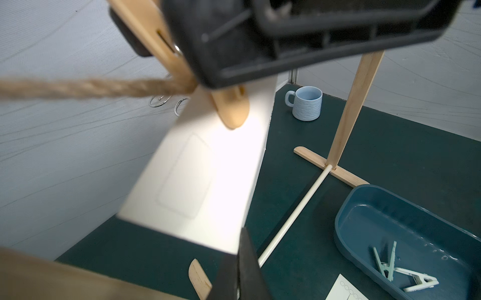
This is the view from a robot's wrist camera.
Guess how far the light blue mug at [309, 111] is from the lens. The camera sees the light blue mug at [309, 111] at a depth of 610 millimetres.
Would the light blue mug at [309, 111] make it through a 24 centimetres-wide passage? Yep
